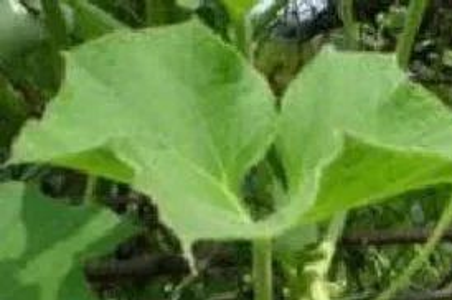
<question>For this image, determine the depth of the green leaf @ (162, 126). Roughly is fine. Say it as you would aloud.</question>
<answer>one hundred forty-seven centimetres</answer>
<question>what is distance of the spot at (441, 160) to the camera
Roughly is fine. Say it as you would aloud.</question>
<answer>one hundred forty-four centimetres</answer>
<question>Work out how far the spot at (20, 89) is from the camera's viewpoint. Roughly is fine. Say it as you would aloud.</question>
<answer>two hundred eight centimetres</answer>
<question>How far off is the spot at (111, 119) from whoever took this picture? Roughly is fine. Say it as you would aloud.</question>
<answer>one hundred forty-six centimetres</answer>
<question>Any idea how far the spot at (20, 89) is from the green leaf @ (162, 126)? Roughly is fine. Say it as you would aloud.</question>
<answer>sixty-three centimetres</answer>
<question>What's the distance between the spot at (441, 160) and the spot at (111, 119)? Roughly is fine. Say it as you would aloud.</question>
<answer>sixteen centimetres</answer>
